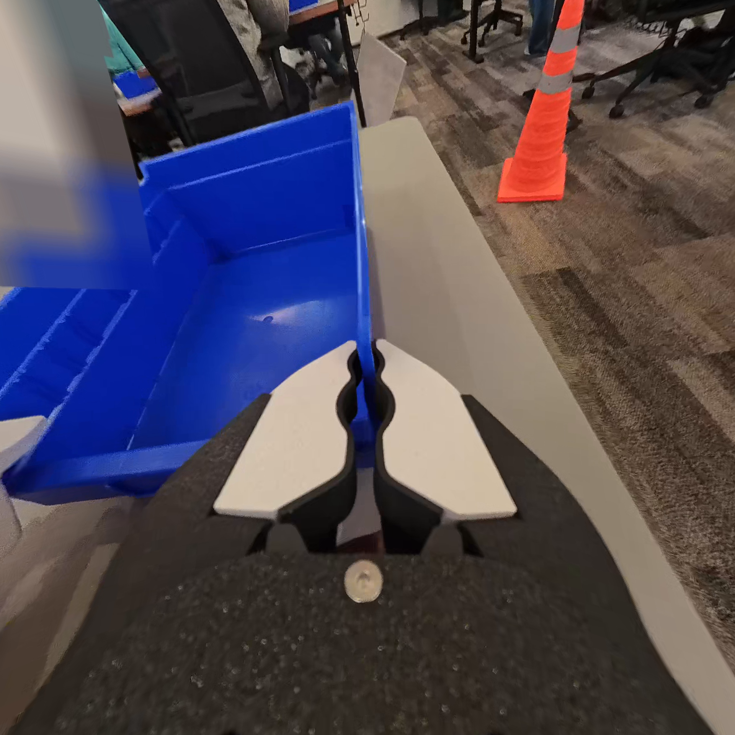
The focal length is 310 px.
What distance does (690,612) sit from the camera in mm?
117

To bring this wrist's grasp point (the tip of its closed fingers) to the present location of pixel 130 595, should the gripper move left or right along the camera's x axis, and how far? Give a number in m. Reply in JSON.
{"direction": "left", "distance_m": 0.039}

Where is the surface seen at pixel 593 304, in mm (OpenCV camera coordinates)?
(798, -221, 1090)

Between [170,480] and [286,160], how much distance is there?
1.021ft

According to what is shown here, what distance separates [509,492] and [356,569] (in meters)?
0.037

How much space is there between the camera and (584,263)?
47.79 inches

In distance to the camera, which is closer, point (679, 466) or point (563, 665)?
point (563, 665)

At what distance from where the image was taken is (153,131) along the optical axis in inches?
80.30

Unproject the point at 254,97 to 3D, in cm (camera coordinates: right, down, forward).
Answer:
(-50.4, -120.2, 137.4)

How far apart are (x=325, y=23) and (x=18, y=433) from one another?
2601 mm

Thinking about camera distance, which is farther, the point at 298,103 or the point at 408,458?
the point at 298,103

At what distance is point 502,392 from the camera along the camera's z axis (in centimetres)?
18.8

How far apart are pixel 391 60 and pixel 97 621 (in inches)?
93.80

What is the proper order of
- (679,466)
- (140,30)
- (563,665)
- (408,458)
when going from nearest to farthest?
(563,665)
(408,458)
(679,466)
(140,30)

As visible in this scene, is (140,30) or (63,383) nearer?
(63,383)

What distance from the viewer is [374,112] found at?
1921 millimetres

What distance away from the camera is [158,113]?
197.5cm

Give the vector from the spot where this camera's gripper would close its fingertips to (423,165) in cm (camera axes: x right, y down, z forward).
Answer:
(7.2, -24.8, 25.0)

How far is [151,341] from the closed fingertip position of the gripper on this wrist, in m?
0.213

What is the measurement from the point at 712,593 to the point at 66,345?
3.580 feet

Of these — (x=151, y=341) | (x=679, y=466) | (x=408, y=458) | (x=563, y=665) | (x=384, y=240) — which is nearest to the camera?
(x=563, y=665)

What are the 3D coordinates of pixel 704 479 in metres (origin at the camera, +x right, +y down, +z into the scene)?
(0.800, 0.266, 0.731)

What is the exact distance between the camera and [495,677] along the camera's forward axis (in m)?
0.040

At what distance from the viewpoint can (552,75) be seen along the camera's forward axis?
116.7 cm

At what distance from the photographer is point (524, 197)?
4.904ft

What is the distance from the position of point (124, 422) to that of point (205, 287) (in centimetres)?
16.3

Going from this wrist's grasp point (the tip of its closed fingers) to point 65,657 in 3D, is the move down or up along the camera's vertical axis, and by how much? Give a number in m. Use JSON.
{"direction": "down", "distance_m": 0.052}
